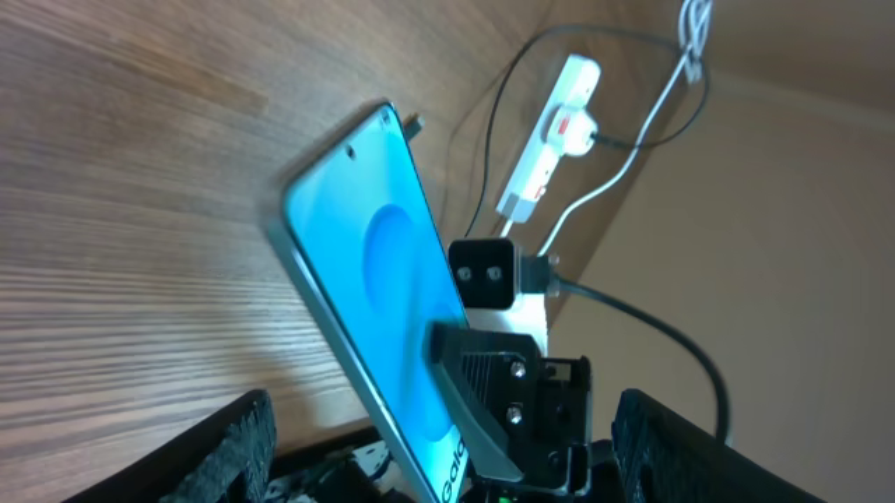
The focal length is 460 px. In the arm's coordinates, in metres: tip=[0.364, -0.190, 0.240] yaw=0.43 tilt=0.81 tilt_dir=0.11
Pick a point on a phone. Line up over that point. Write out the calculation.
Phone: pixel (350, 225)
Spot straight below the gripper: (337, 313)
Offset right in the image ≈ 0.014 m
Offset up in the image ≈ 0.014 m
Image right, in the arm's axes = (cos(yaw), sin(yaw)) = (cos(0.43), sin(0.43)) = (0.909, 0.417)
Image up, in the arm's axes = (-sin(yaw), cos(yaw)) = (-0.417, 0.909)
Move = offset right * image right + offset up * image up = 0.014 * (0.909, 0.417) + 0.014 * (-0.417, 0.909) = (0.007, 0.019) m
Goal = tip + move = (0.364, -0.190) + (0.007, 0.019) = (0.371, -0.171) m
Length of the move = sqrt(0.007^2 + 0.019^2) = 0.02025 m
Already lined up (within 0.02 m)? 0.02025 >= 0.02, so no
